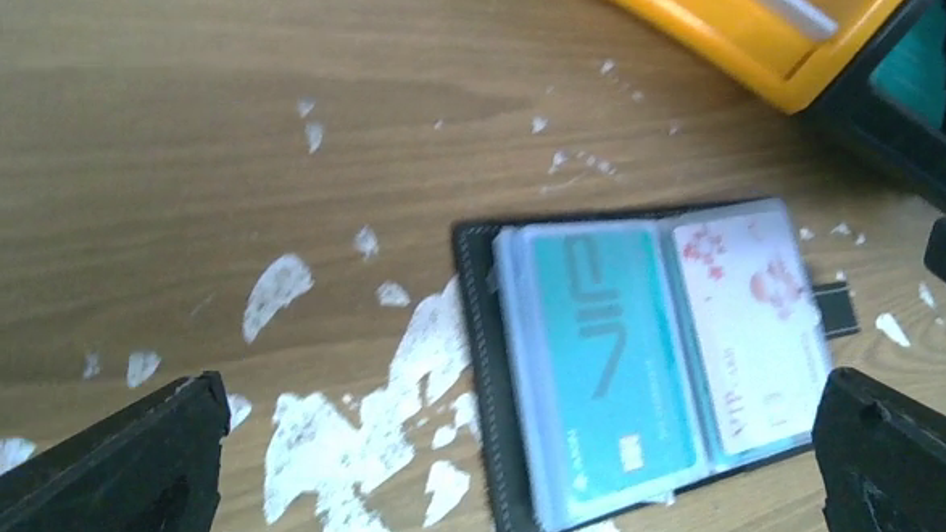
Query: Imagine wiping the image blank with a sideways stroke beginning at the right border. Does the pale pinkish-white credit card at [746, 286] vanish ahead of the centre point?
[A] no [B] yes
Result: [B]
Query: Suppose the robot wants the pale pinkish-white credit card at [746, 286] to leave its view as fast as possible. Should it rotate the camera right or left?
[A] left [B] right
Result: [A]
